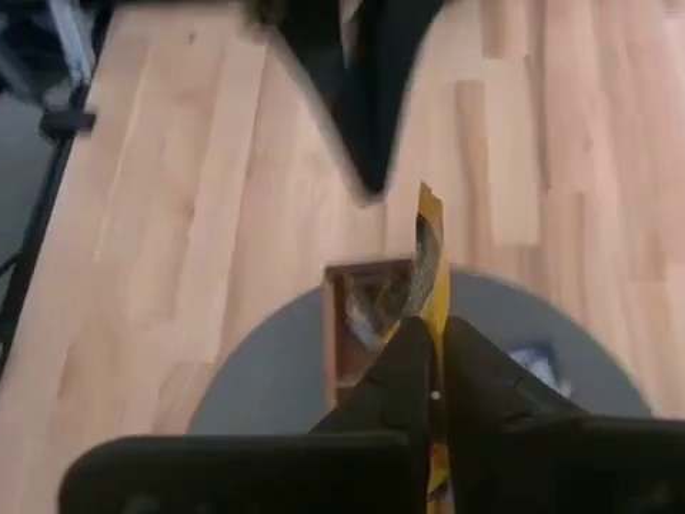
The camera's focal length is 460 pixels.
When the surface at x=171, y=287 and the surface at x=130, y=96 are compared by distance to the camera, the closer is the surface at x=171, y=287.
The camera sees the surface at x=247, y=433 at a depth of 37.0 centimetres.
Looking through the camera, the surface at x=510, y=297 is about 36.8 centimetres away.
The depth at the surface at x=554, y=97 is 42.7 centimetres.
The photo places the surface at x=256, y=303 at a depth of 40.8 centimetres.
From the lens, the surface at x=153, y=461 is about 3.6 centimetres away.
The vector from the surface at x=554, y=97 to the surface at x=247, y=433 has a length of 40.7 centimetres.
